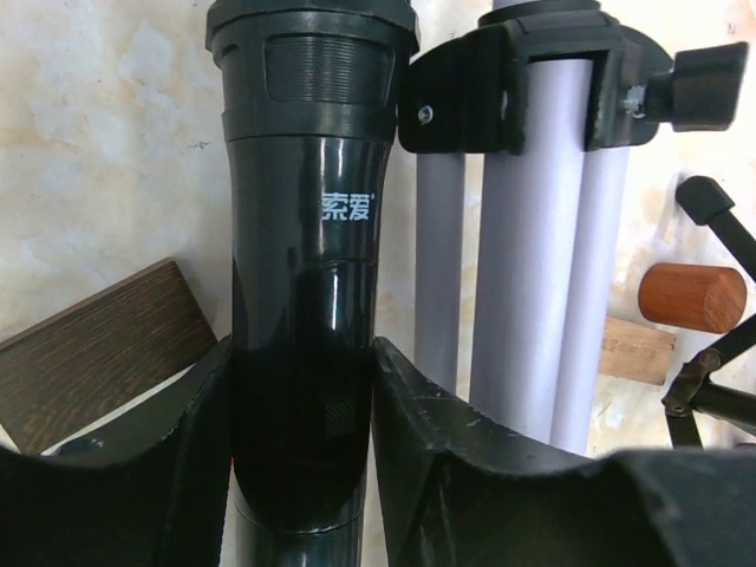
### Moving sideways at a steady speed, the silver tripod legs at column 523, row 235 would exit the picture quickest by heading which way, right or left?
Right

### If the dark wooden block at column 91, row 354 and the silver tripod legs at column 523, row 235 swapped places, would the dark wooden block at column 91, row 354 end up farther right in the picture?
Yes

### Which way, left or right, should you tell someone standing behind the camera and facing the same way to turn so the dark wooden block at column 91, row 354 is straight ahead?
Left

